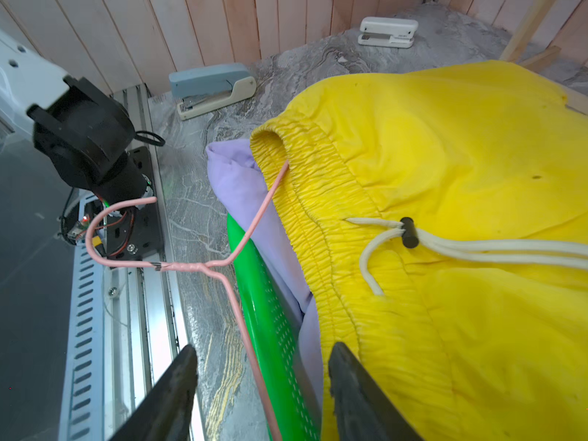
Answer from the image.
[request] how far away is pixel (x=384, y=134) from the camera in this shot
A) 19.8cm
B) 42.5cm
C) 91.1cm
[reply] A
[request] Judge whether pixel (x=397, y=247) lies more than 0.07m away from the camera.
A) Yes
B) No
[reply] A
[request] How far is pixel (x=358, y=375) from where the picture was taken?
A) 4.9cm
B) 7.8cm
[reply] B
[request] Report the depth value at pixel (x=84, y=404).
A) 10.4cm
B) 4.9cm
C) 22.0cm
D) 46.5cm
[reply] C
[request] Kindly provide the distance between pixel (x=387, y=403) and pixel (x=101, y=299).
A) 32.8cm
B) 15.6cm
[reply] A
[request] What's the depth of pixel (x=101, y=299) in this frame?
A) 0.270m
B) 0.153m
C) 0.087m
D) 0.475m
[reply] A
